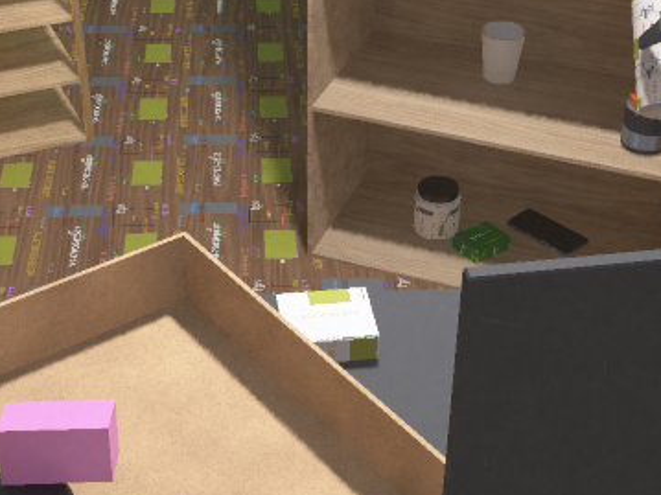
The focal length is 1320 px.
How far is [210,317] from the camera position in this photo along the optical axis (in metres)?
1.24

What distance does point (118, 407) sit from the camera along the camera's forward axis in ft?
3.73

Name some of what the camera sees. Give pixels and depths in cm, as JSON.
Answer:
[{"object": "box", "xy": [334, 321], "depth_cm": 119.9}, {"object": "block", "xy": [57, 442], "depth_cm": 96.9}]

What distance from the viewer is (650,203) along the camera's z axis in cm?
247.7

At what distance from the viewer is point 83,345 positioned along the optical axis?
1.20m

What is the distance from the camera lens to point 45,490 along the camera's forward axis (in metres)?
0.98

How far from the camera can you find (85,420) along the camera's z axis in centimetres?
97.8

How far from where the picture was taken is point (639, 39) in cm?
121.4
